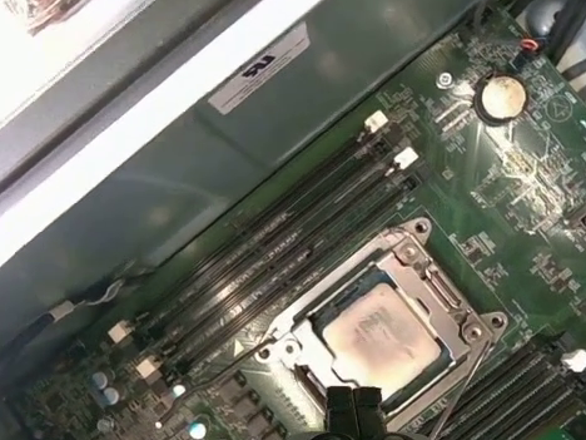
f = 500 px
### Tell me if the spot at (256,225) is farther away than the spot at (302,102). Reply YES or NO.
YES

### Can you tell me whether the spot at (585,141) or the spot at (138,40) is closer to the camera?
The spot at (138,40)

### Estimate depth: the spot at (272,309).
23.5 cm

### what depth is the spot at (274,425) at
23.3 cm

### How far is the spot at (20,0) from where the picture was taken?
26.7 cm

